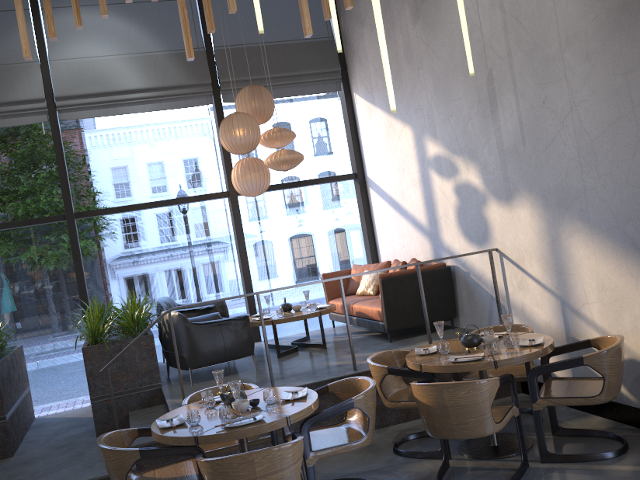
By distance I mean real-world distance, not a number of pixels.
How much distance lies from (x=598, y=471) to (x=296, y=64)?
261 inches

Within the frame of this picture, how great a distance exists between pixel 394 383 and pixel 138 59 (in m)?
5.55

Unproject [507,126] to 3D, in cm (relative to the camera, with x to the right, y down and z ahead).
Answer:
(166, -100, 612)

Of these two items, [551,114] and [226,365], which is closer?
[551,114]

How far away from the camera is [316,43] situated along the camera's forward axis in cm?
951

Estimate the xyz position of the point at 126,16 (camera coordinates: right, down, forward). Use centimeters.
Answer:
(-247, -286, 882)

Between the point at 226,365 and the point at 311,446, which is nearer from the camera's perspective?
the point at 311,446

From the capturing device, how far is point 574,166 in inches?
211

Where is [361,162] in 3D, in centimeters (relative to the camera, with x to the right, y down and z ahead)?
(58, -108, 961)

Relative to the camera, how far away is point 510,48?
5.90m

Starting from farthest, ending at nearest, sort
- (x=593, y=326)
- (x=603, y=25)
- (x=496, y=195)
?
1. (x=496, y=195)
2. (x=593, y=326)
3. (x=603, y=25)

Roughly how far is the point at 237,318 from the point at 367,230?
3222mm

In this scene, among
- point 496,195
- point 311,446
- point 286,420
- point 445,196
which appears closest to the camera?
point 286,420

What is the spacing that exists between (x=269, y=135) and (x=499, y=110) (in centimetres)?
294

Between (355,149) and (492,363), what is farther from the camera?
(355,149)

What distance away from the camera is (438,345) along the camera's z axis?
5.58 meters

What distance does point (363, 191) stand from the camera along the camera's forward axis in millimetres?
9599

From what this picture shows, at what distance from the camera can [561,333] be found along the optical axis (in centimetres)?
585

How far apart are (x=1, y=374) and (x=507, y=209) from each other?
5.09 meters

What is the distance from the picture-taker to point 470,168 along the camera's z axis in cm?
685

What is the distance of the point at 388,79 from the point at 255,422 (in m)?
2.34

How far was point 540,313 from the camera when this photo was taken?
6.10 meters

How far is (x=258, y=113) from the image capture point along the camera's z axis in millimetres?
8038
